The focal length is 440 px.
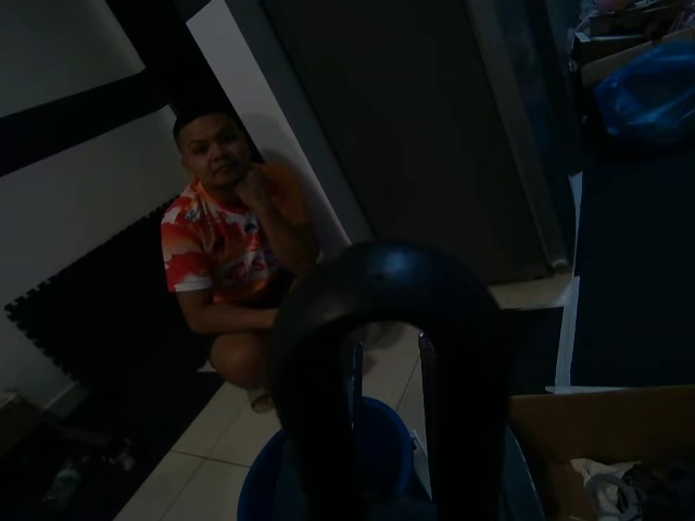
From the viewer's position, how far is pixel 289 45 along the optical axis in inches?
46.69

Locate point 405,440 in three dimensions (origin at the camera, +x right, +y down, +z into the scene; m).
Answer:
(0.083, 0.273, 0.655)

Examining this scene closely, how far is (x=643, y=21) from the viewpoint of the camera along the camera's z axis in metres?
1.616

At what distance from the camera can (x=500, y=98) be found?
103.0 centimetres

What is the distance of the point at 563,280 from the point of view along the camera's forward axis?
47.35 inches

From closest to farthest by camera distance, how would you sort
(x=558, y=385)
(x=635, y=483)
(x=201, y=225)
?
(x=635, y=483)
(x=558, y=385)
(x=201, y=225)

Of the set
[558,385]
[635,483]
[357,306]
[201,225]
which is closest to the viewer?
[357,306]

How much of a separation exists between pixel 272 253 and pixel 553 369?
2.600ft

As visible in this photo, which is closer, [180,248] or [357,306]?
[357,306]

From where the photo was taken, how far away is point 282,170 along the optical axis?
1267 millimetres

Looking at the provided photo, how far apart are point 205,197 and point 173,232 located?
0.129 metres

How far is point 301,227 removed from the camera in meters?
1.271

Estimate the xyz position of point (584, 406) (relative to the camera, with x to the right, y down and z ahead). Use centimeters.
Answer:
(37.4, 23.6, 69.3)

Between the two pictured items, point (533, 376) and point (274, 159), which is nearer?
point (533, 376)

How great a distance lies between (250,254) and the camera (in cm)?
125.7

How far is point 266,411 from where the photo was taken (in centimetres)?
134.9

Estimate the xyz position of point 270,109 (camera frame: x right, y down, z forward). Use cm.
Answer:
(-21.9, -41.4, 120.7)

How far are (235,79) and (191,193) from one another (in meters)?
0.338

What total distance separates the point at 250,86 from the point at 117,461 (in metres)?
1.299

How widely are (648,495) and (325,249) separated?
100.9 centimetres

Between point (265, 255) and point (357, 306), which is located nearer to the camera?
point (357, 306)

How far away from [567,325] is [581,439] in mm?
382

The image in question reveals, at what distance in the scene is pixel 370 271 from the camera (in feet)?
0.184
